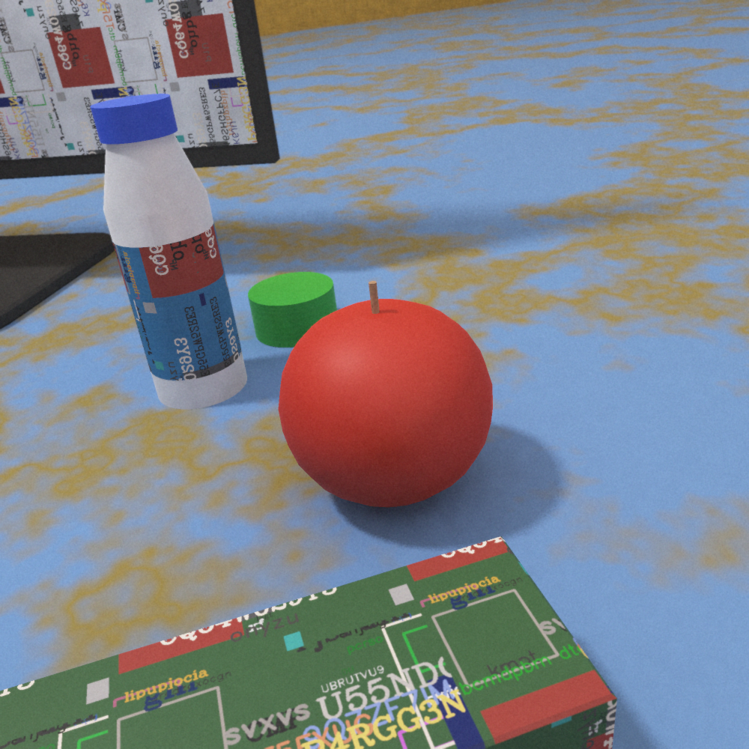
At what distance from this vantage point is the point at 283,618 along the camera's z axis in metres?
0.159

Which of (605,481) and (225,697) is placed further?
(605,481)

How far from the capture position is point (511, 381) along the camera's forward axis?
30.9 cm

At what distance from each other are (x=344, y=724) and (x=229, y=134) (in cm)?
34.1

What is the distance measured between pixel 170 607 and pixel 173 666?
6.7cm

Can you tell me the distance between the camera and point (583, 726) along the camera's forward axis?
0.136 meters

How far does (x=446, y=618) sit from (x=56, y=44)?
1.268ft

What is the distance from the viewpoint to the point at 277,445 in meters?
0.284

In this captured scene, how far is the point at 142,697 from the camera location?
0.145 meters

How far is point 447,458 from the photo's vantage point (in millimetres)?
215

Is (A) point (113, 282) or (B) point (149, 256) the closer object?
(B) point (149, 256)

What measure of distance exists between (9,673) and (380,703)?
0.399 feet

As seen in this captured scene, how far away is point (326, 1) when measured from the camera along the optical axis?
2.926 m

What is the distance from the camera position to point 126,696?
145 millimetres

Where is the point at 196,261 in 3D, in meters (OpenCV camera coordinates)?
(-0.073, -0.046, 0.289)

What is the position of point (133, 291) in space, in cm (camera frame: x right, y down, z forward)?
(-10.0, -3.4, 29.4)

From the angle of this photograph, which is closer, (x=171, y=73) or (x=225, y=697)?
(x=225, y=697)

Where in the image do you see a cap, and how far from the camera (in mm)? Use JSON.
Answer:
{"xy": [290, 306], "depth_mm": 349}
